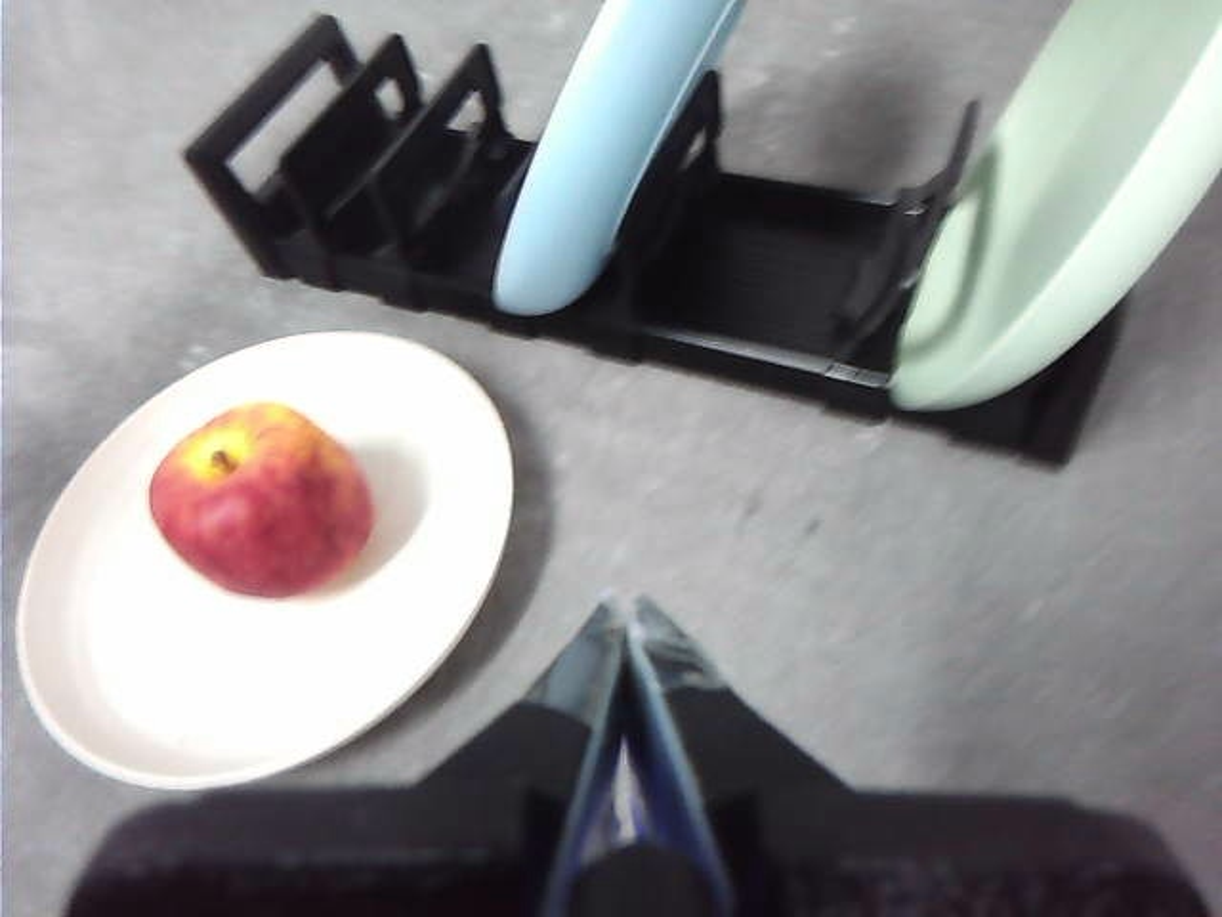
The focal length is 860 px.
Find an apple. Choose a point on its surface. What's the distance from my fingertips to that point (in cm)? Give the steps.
Where the fingertips would meet: at (625, 621), depth ≈ 13.4 cm
Apple: at (260, 501), depth ≈ 29.7 cm
Forward = object depth - fingertip depth = 29.7 - 13.4 = 16.3 cm
Right of the fingertips ≈ -12.6 cm
Down from the fingertips ≈ -1.0 cm
Straight-line distance = √(forward² + right² + down²) = √(16.3² + (-12.6)² + (-1.0)²) = 20.6 cm
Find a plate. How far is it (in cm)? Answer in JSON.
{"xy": [176, 682], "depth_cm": 32.5}
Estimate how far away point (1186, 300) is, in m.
0.358
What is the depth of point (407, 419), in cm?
38.0
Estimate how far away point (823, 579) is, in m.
0.316
